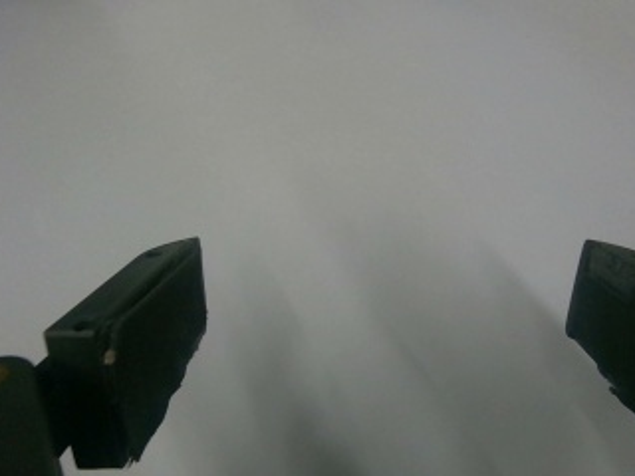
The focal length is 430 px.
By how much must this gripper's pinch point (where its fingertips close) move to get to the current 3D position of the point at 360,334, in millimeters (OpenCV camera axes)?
(-1, 26, 33)

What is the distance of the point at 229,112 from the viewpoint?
207mm

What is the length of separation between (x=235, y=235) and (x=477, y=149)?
11.2 cm

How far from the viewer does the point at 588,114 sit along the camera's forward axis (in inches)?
7.86

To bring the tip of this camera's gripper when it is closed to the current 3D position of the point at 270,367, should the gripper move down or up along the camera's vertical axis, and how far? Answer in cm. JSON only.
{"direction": "down", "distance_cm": 3.5}

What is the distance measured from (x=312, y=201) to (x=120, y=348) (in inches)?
4.63

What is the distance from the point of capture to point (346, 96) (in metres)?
0.210

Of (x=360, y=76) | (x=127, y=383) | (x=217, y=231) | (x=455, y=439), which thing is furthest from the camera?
(x=360, y=76)

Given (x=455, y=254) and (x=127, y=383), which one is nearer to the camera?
(x=127, y=383)

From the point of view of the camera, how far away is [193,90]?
0.216 metres

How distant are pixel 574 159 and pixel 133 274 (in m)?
0.184

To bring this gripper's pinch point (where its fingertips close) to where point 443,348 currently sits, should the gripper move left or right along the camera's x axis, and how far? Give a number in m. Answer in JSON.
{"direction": "right", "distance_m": 0.026}

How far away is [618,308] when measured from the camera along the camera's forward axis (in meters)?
0.075

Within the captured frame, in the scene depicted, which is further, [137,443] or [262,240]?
[262,240]

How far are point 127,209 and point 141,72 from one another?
8.9cm

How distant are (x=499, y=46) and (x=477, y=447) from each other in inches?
8.09

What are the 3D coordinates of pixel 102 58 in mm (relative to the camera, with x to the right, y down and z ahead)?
(-113, -95, 232)

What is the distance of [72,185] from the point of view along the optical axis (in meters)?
0.184

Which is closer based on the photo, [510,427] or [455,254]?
[510,427]

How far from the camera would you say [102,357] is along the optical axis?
2.49 inches

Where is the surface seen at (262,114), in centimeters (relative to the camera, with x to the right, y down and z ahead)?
(-2.5, -5.8, 20.5)

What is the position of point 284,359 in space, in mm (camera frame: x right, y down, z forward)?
(-10, 40, 141)

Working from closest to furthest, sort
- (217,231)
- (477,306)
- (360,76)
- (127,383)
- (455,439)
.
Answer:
(127,383) < (455,439) < (477,306) < (217,231) < (360,76)

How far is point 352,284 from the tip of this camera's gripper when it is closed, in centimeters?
4.4

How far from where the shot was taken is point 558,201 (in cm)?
17.2

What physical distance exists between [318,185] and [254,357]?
7.5 centimetres

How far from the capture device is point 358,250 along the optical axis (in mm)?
162
